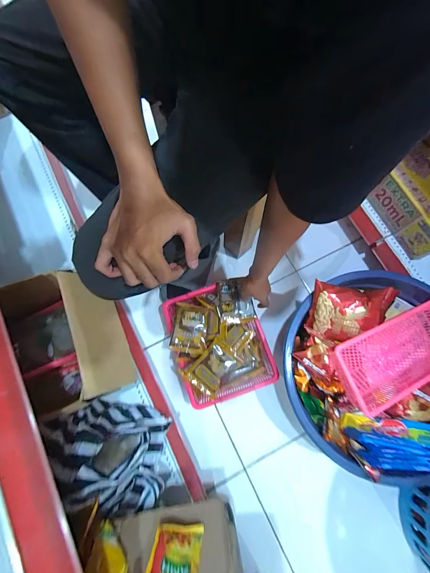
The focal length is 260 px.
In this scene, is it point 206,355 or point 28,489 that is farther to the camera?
point 206,355

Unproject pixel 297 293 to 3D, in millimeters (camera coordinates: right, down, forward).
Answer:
(254, 21, 807)

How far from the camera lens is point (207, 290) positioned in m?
0.71

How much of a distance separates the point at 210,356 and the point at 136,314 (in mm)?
275

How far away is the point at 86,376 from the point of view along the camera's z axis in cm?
47.7

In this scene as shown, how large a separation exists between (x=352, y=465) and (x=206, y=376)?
34.8 cm

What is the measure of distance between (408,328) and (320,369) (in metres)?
0.26

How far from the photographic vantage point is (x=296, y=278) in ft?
2.71

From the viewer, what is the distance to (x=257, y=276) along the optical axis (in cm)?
54.5

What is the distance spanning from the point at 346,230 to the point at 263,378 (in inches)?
21.63

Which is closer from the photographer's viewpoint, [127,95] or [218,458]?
[127,95]

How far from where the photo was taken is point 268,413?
0.72m

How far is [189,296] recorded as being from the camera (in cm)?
71.2

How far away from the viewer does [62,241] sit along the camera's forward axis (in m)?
0.73

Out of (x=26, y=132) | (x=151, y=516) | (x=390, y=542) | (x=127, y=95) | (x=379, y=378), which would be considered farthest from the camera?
(x=26, y=132)

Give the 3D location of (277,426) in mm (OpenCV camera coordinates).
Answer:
(169, 380, 708)

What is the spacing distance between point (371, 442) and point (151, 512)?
0.43 m

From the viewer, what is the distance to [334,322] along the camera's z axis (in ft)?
1.90

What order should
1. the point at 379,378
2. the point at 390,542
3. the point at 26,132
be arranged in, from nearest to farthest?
the point at 379,378 → the point at 390,542 → the point at 26,132

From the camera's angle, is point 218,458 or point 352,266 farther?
point 352,266

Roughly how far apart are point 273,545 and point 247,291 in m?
0.62

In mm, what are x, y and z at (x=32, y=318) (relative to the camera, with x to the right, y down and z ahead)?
(-381, 67, 544)

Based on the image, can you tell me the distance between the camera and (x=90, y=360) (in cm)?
49.3
